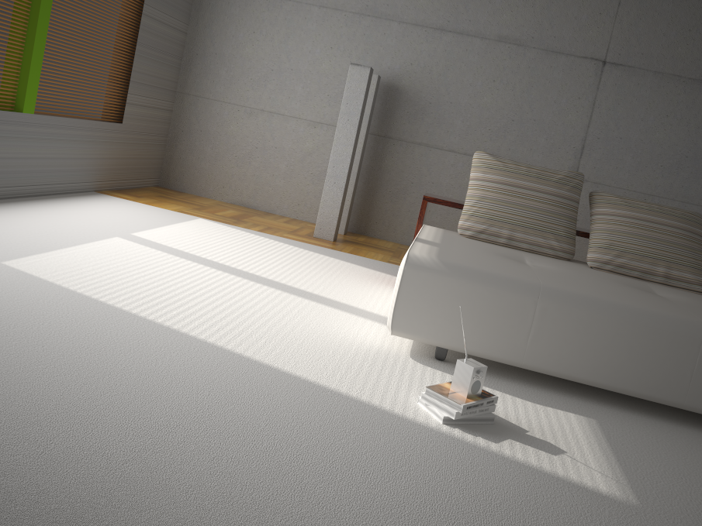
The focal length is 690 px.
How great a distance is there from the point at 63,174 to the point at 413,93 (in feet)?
11.6

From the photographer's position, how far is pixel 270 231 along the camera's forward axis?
21.0ft

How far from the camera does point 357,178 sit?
7121 mm

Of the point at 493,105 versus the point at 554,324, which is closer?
the point at 554,324

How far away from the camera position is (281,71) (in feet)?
24.1

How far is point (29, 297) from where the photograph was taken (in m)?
3.15

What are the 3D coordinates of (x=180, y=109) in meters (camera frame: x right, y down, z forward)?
(-1.91, -1.72, 7.60)

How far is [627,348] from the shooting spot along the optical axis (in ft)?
10.8

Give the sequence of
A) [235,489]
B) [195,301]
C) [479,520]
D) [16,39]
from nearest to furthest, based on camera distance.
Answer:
[235,489] < [479,520] < [195,301] < [16,39]

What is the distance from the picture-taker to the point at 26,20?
4997 millimetres

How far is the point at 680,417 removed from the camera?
11.5 ft

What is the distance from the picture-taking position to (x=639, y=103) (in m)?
6.83

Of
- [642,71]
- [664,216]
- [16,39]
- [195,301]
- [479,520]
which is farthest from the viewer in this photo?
[642,71]

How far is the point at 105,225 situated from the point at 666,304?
3765 mm

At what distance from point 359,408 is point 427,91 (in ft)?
16.7

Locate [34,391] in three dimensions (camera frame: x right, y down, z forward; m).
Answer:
(-1.02, 0.41, 2.26)

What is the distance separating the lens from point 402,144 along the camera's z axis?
23.8ft

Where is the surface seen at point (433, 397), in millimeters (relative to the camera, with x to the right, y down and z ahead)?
(331, 537, 2803)

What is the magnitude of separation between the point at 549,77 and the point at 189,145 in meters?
3.97

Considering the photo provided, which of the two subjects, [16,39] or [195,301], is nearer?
[195,301]

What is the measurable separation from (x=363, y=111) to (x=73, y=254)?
3.29 m

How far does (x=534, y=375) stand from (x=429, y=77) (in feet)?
14.1
